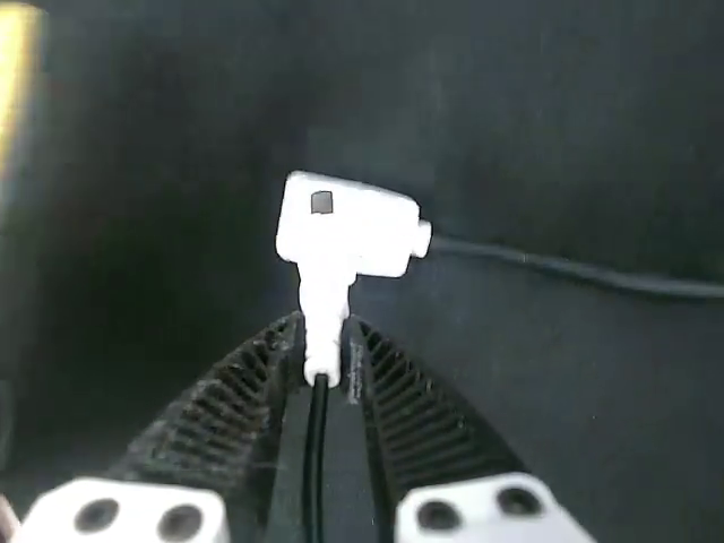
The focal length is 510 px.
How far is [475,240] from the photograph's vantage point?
0.20m

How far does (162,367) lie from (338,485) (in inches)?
3.63

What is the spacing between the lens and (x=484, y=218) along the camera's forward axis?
0.20 meters

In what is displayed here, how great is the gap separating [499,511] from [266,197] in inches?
5.97

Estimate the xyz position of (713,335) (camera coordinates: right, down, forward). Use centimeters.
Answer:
(14.2, 2.9, 20.4)

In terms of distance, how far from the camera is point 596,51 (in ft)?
0.60

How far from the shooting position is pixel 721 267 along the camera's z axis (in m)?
0.20

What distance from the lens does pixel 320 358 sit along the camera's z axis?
12.9cm

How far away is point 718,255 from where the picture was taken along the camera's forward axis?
197mm

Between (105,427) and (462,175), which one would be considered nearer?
(462,175)

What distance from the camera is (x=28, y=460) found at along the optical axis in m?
0.23

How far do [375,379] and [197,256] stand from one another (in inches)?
4.86

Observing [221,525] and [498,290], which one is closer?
[221,525]

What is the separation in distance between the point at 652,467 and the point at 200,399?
203mm

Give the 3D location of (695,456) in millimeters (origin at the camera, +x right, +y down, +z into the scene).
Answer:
(142, 81, 215)

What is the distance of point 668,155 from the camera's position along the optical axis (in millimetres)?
189

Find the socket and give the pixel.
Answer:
[344, 233]
